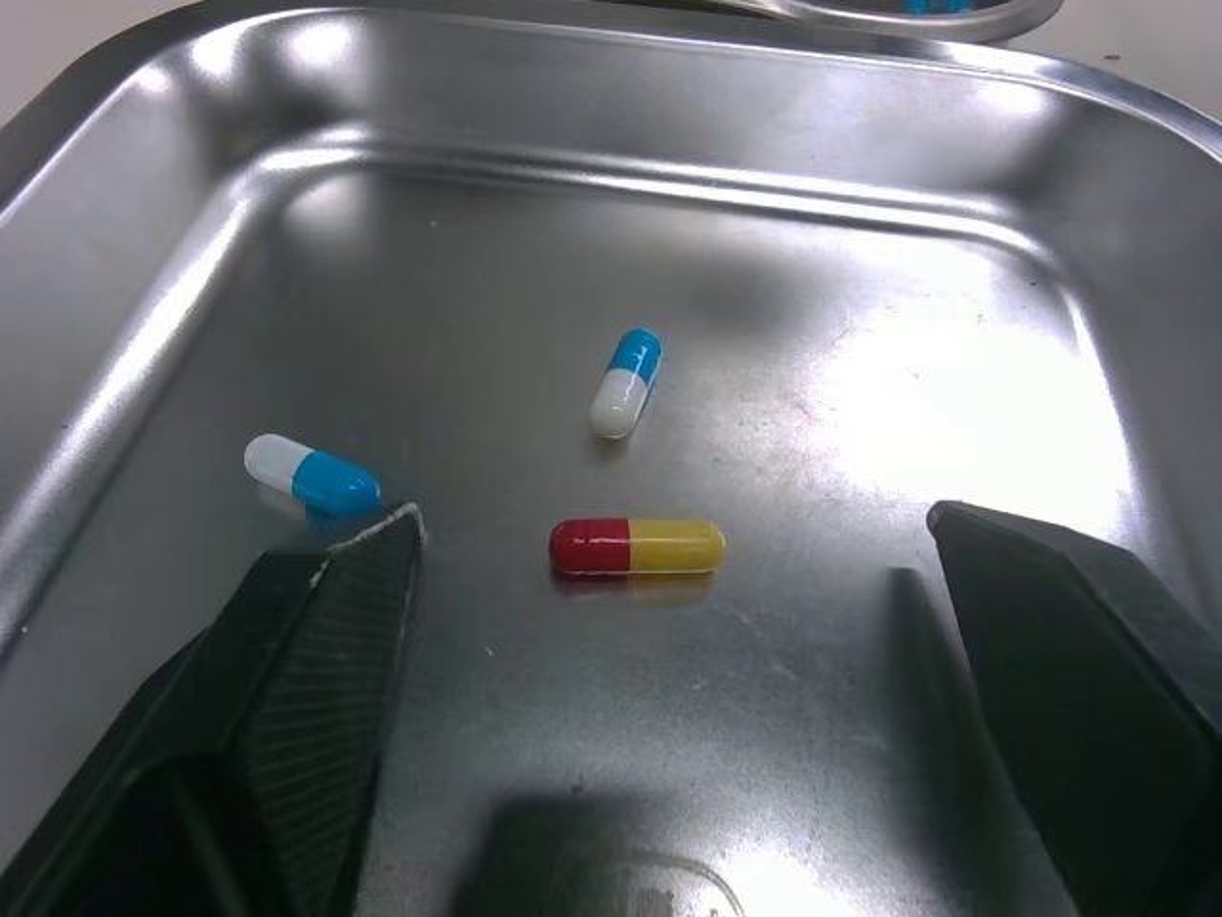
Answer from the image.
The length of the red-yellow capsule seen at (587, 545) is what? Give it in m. ~0.023 m.
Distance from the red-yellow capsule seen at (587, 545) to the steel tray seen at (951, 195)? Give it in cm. ~10.3 cm.
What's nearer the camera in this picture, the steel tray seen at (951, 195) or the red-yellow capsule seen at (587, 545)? The red-yellow capsule.
